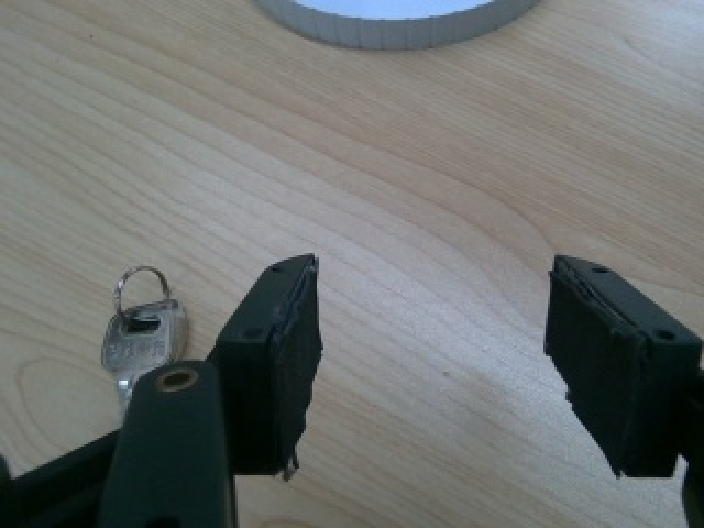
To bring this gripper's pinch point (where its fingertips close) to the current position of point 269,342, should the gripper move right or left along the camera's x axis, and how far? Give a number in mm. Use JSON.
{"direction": "left", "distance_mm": 31}

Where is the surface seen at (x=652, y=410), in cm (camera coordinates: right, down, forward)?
(4.4, 2.2, 6.6)

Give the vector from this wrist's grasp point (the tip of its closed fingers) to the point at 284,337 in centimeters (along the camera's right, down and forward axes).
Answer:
(-2.9, 0.5, -3.5)

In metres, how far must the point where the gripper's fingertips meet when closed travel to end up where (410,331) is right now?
0.050

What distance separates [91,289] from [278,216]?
0.072m

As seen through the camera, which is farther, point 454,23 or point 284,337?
point 454,23

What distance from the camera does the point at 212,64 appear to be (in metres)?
0.215

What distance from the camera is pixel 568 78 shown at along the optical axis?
0.622 ft

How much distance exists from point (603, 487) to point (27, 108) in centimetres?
26.5

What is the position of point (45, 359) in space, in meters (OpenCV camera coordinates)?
(-0.104, 0.033, 0.172)

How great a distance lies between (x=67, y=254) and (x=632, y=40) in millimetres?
243

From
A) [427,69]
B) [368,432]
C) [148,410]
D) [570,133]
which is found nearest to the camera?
[148,410]

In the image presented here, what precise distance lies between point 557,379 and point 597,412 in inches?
2.95

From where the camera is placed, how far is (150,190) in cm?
19.3

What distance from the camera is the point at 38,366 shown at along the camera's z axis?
0.562 feet

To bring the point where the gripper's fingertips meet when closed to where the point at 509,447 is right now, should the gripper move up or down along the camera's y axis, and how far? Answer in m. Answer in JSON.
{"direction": "down", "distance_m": 0.049}

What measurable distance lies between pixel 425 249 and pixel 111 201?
4.87 inches

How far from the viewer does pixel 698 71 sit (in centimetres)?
18.3

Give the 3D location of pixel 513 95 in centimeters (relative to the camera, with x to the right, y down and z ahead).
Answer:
(6.6, -6.9, 18.9)

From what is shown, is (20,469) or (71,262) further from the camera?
(71,262)

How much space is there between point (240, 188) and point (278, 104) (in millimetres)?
41

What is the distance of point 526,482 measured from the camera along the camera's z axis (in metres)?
0.137

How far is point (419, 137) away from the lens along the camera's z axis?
0.614ft

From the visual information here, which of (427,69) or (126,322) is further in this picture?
(427,69)

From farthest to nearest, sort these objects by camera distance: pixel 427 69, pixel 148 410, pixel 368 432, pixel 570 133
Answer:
pixel 427 69
pixel 570 133
pixel 368 432
pixel 148 410

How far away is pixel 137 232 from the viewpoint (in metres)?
0.187

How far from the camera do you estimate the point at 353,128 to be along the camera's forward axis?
19.3 cm
